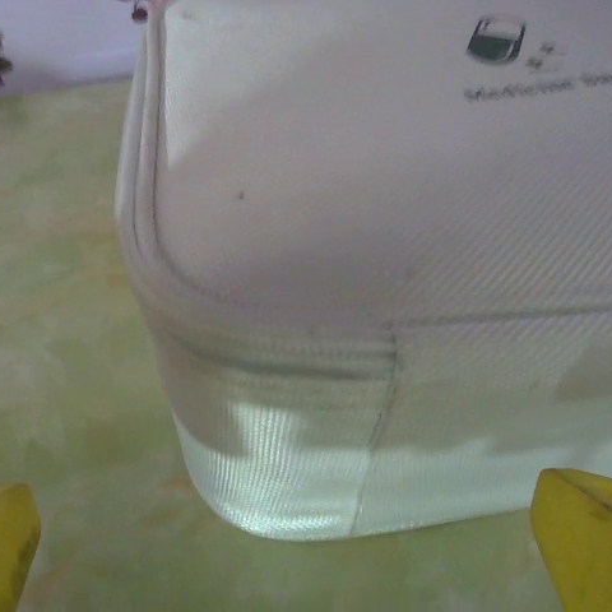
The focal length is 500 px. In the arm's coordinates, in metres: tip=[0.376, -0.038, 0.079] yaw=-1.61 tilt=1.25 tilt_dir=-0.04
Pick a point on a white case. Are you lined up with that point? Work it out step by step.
White case: at (372, 256)
Going straight down, the gripper lands at: (281, 608)
Offset right in the picture ≈ 0.019 m
Offset up in the picture ≈ 0.039 m
Picture right, in the arm's axes = (cos(yaw), sin(yaw)) = (cos(-1.61), sin(-1.61)) = (-0.039, -0.999)
Picture up, in the arm's axes = (-sin(yaw), cos(yaw)) = (0.999, -0.039)
Move = offset right · picture right + offset up · picture up = 0.019 · (-0.039, -0.999) + 0.039 · (0.999, -0.039) = (0.038, -0.021) m
Goal = tip + move = (0.376, -0.038) + (0.038, -0.021) = (0.414, -0.059) m
Distance to move = √(0.038² + (-0.021)²) = 0.043 m
Lined up (within 0.02 m)? 0.043 ≥ 0.02, so no
